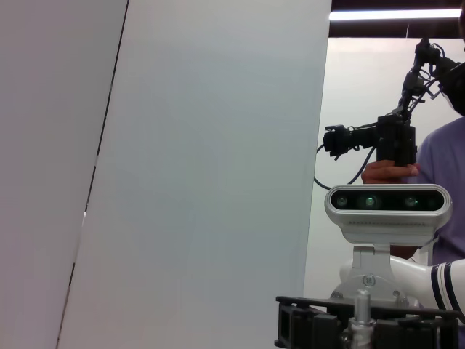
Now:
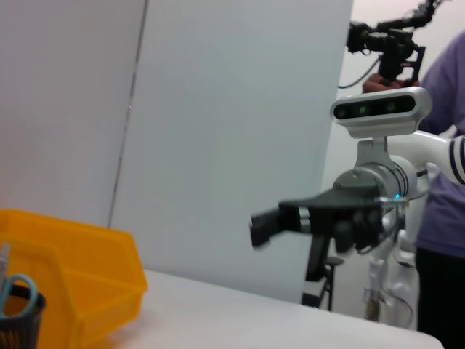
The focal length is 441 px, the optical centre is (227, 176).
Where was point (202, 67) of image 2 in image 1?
[166, 178]
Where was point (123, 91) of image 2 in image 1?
[76, 206]
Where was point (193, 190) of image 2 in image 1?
[154, 318]
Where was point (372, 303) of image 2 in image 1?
out of view
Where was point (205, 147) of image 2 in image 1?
[168, 267]
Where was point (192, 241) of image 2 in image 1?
out of view
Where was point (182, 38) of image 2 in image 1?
[145, 148]
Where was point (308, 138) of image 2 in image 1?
[283, 254]
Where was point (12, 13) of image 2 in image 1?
out of view
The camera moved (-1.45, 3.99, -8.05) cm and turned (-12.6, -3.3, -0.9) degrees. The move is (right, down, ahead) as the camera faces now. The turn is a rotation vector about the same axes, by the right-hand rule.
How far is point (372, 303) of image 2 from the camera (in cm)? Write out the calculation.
Match in image 1: out of view, so can't triangulate
Depth ≈ 222.7 cm
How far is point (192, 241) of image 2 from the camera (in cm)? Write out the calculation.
Match in image 1: out of view, so can't triangulate
Depth ≈ 86.7 cm
